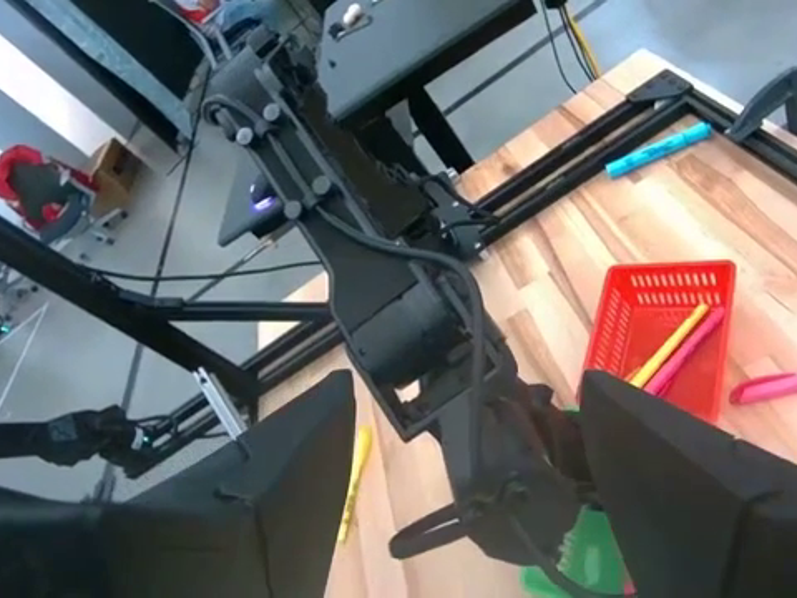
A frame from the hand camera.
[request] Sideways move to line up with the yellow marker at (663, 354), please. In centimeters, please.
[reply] Around 21.4 centimeters to the right.
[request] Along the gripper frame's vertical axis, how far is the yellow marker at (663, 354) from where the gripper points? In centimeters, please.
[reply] It's 16.4 centimeters down.
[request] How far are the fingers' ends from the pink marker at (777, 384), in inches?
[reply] It measures 17.1 inches.
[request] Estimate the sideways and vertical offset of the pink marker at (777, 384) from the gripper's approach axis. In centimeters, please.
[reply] You'd move 28.2 centimeters to the right and 16.1 centimeters down.
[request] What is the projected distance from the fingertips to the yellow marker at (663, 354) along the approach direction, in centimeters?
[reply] 35.3 centimeters ahead.
